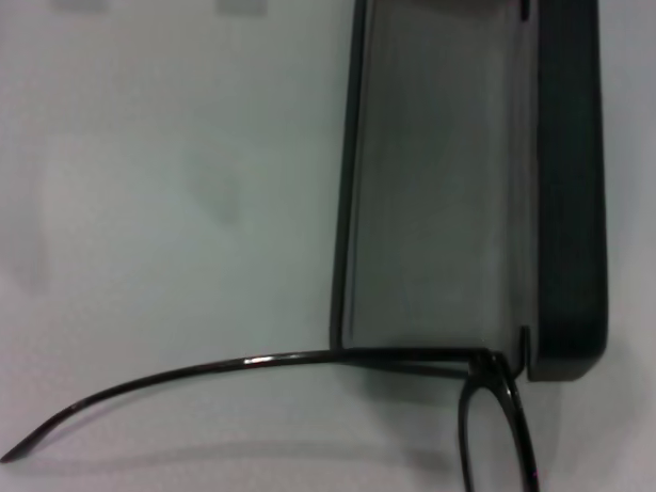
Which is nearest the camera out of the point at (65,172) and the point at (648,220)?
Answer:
the point at (65,172)
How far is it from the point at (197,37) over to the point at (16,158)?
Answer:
approximately 0.083m
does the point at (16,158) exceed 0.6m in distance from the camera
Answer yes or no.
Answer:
no
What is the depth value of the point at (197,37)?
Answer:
approximately 0.260m
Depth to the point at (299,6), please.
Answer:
approximately 0.272m
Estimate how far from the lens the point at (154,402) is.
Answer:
approximately 0.226m
